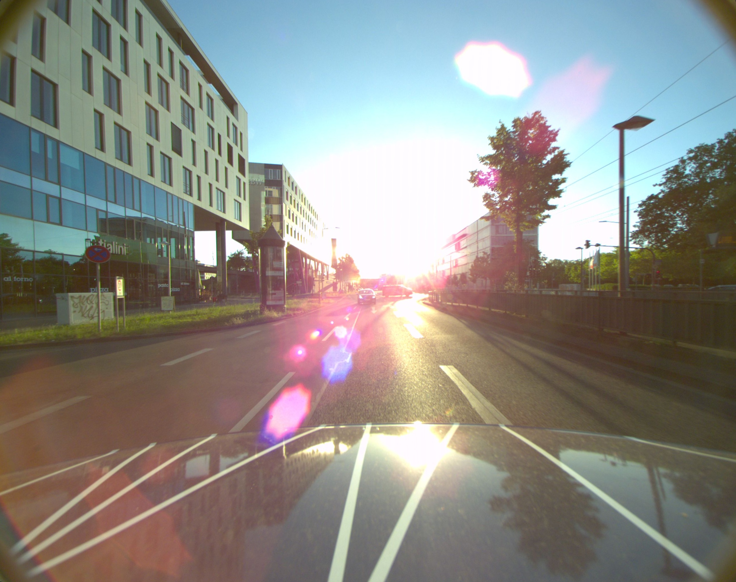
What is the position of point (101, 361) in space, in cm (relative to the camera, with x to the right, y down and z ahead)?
(-671, 168, 648)

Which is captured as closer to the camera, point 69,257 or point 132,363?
point 132,363

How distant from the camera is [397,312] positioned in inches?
668

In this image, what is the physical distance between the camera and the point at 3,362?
636 centimetres

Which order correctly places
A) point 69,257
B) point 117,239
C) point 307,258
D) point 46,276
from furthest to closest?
point 307,258 > point 117,239 > point 69,257 > point 46,276

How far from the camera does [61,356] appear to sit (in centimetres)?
688

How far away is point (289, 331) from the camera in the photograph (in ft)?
34.5

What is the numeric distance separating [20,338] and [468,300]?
714 inches

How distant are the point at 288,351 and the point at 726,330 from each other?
8.29 metres

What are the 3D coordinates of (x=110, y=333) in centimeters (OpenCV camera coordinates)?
(-918, 139, 917)

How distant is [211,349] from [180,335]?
290cm

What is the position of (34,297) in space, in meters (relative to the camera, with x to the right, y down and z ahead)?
(-18.80, 0.18, 14.49)

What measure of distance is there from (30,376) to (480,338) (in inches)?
430

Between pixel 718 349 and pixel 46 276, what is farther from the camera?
pixel 46 276

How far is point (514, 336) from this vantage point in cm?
813

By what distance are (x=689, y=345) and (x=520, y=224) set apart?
6789mm

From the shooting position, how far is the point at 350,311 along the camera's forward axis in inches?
733

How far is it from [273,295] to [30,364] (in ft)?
30.6

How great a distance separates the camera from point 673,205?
101 ft

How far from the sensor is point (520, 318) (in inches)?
372

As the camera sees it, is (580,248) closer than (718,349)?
No

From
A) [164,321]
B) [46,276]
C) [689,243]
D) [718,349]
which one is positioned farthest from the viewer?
[689,243]

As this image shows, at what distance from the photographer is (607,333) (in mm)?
5736
